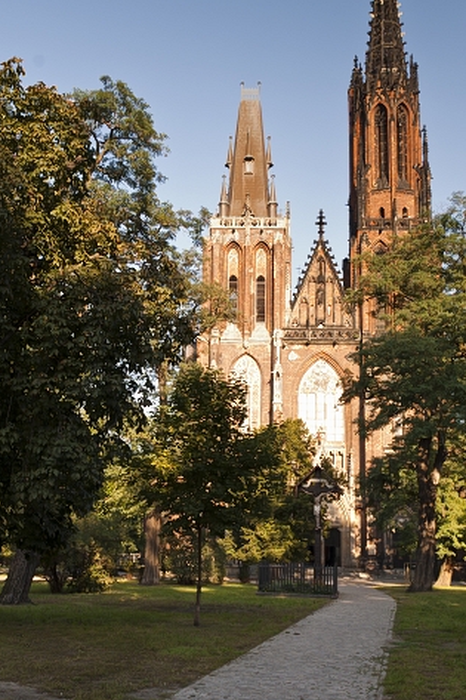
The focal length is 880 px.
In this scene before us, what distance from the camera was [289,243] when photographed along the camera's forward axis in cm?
6388

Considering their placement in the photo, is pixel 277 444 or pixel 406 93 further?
pixel 406 93

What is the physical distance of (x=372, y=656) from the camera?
46.4ft

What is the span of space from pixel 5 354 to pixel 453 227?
2538cm

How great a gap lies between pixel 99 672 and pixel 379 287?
2847 cm

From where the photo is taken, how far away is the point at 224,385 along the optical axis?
20731 mm

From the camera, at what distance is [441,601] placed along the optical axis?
29.2 metres

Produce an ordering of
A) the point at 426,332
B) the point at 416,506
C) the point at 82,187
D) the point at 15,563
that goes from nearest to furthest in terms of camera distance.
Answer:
the point at 82,187 → the point at 15,563 → the point at 426,332 → the point at 416,506

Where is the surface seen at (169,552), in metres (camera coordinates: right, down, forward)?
(-3.05, 9.71, 41.70)

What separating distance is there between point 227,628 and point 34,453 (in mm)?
6425

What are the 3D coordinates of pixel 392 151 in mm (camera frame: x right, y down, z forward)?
(11944, -14840, 66764)

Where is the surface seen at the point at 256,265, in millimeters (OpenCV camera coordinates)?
(1704, -6122, 64104)

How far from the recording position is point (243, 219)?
64337 millimetres

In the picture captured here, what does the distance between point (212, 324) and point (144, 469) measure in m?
10.3

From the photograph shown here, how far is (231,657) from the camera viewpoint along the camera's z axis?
44.3 feet

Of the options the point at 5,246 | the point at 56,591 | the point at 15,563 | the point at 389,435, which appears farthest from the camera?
the point at 389,435

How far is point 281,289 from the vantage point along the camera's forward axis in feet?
206

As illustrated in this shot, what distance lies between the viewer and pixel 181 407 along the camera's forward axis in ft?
67.2

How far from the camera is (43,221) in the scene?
622 inches

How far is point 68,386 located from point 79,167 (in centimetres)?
639

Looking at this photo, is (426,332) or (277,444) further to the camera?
(426,332)

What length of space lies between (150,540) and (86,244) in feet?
75.2

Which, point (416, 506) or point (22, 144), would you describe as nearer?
point (22, 144)
